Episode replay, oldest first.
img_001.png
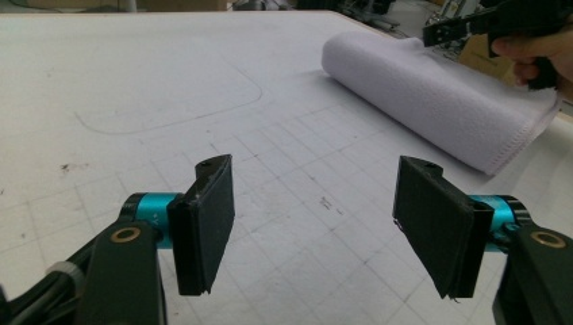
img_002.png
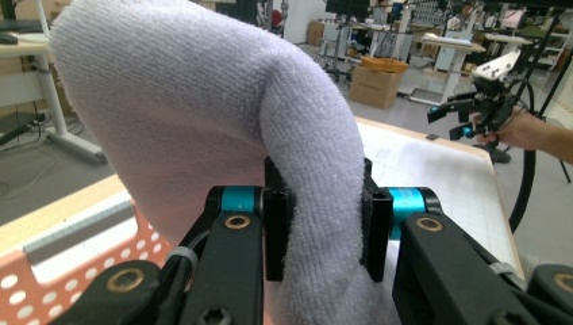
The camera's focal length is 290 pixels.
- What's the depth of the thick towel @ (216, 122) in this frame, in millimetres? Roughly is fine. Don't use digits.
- Eighty-eight millimetres.
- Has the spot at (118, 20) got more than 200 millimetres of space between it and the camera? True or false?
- False.
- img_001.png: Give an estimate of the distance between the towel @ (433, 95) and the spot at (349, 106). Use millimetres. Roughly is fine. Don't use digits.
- Seventy-three millimetres.
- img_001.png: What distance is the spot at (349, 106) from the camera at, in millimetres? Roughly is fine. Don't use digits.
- Two hundred seventy-nine millimetres.
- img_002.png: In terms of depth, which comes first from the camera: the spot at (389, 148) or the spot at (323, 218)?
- The spot at (323, 218).
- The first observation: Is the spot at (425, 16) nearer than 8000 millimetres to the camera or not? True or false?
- True.
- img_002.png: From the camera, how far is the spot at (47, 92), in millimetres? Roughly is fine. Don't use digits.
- One thousand five hundred ninety-two millimetres.
